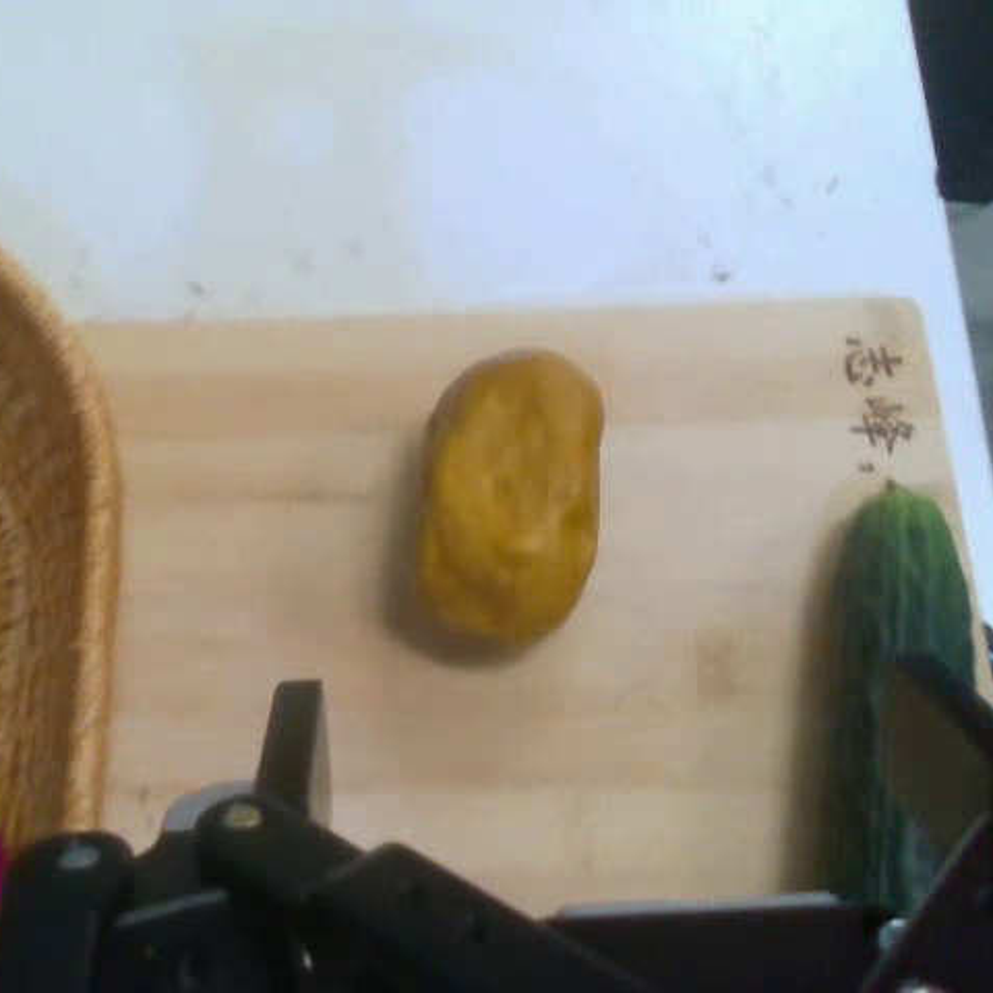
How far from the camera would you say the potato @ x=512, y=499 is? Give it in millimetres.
Maybe 381 millimetres.
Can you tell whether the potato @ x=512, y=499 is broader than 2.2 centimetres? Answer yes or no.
yes
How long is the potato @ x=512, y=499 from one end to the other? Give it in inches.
I'd put the potato @ x=512, y=499 at 3.8 inches.
